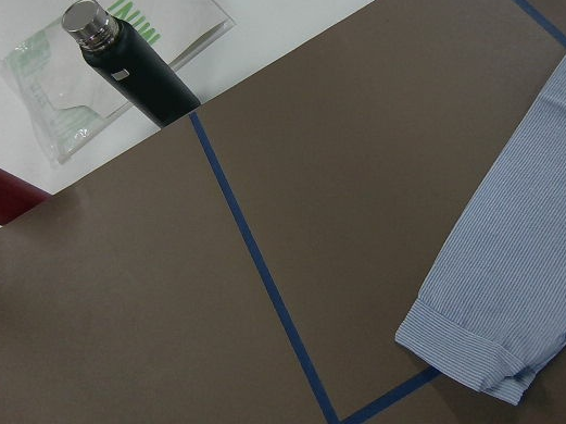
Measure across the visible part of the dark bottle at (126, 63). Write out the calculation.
Physical span ≈ 6.8 cm
Endpoints: (109, 81), (146, 43)
Apparent span = √((146 - 109)² + (81 - 43)²) = 53 px
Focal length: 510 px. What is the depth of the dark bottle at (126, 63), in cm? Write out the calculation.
Distance from the camera = focal length × physical span / apparent span = 510 × 6.8 / 53 = 65.4 cm
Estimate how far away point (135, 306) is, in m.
0.538
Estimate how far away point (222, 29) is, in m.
0.836
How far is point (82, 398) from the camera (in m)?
0.509
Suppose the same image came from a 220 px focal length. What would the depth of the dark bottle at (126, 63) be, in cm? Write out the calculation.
Distance from the camera = focal length × physical span / apparent span = 220 × 6.8 / 53 = 28.2 cm
